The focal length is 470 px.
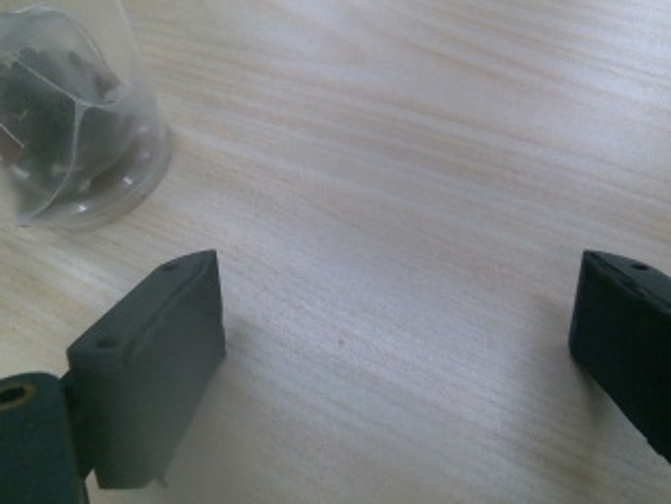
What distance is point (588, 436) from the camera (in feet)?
0.306

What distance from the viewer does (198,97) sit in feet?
0.469

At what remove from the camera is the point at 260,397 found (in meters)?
0.100

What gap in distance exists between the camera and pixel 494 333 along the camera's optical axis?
105 mm

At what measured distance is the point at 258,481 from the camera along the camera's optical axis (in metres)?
0.092

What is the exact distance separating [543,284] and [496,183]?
31 mm

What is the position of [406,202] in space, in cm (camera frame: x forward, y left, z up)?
(12.2, -1.9, 1.3)

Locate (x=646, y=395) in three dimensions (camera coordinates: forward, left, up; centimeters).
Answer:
(6.9, -4.8, -2.2)

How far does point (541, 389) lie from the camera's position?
98mm

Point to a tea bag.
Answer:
[20, 95]

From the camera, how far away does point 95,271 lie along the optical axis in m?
0.116

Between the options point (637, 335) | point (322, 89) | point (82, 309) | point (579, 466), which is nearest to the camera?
point (637, 335)

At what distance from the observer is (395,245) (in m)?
0.116

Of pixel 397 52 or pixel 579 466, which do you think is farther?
pixel 397 52

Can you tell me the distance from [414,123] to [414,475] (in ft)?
0.306

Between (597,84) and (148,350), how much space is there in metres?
0.147

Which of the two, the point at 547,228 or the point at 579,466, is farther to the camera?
the point at 547,228

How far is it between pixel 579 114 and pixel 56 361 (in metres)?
0.152
